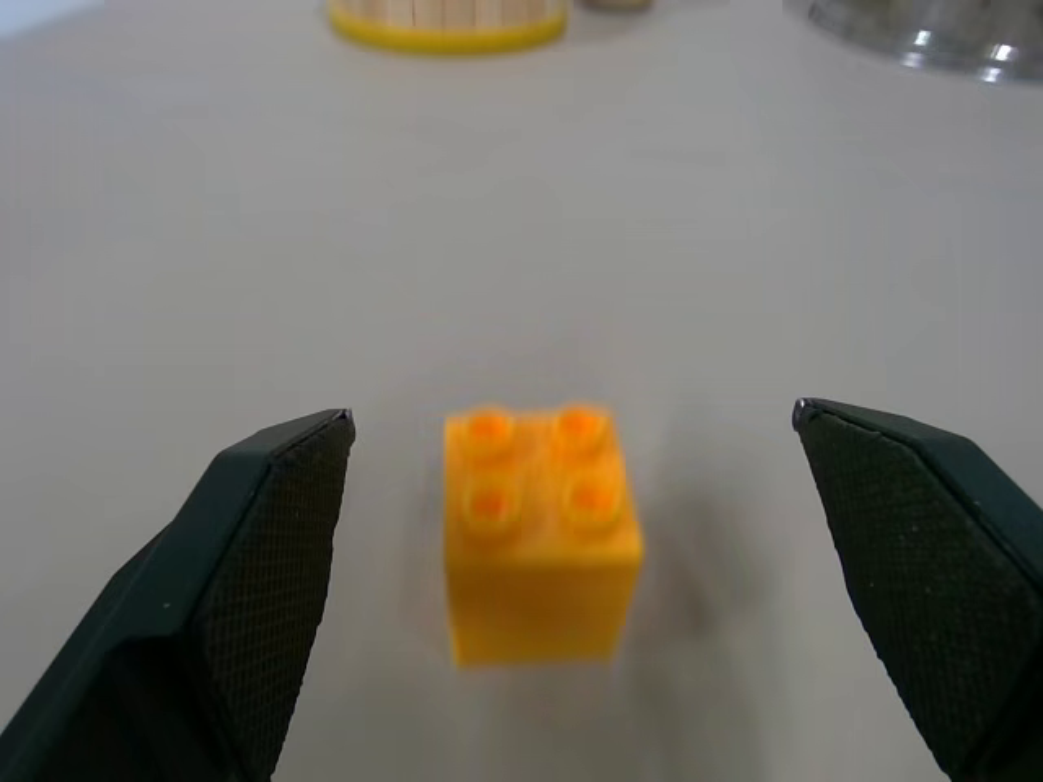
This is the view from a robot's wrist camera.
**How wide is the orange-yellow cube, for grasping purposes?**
3.3 centimetres.

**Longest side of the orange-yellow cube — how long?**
4.9 centimetres.

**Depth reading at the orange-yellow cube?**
10.7 centimetres.

